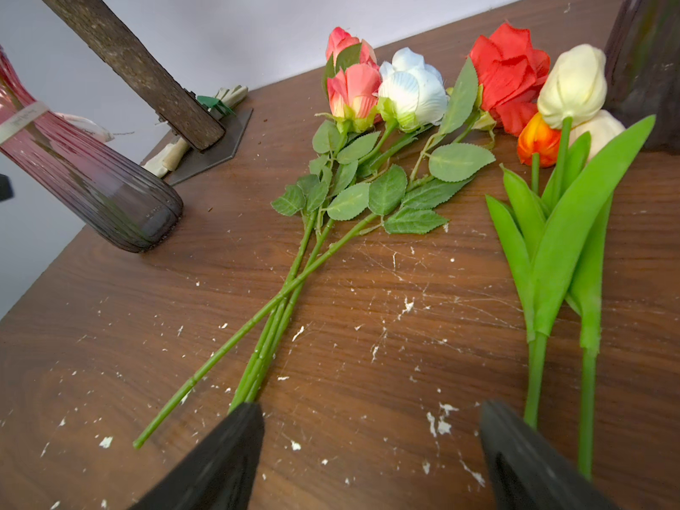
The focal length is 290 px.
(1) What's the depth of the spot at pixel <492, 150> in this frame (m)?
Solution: I'd say 0.248 m.
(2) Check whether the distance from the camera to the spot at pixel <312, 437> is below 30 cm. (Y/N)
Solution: Y
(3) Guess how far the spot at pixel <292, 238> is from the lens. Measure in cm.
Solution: Roughly 30.5 cm from the viewpoint.
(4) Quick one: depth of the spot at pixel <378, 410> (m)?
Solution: 0.174 m, roughly.
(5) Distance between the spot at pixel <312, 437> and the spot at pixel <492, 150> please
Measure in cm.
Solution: Straight line: 25.7 cm.
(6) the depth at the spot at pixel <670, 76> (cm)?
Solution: The camera is 15.1 cm from the spot at pixel <670, 76>.
